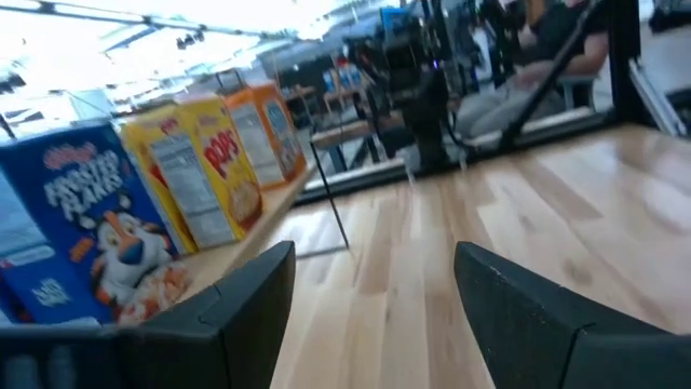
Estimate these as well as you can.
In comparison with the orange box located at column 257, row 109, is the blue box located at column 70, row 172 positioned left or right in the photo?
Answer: Left.
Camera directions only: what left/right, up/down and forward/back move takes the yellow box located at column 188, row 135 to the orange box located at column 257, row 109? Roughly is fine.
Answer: 2 centimetres to the right, then 5 centimetres up, then 13 centimetres forward.
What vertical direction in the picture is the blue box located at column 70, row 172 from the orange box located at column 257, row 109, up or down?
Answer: Down.
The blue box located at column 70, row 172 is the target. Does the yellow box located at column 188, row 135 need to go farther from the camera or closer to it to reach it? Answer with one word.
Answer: Closer.
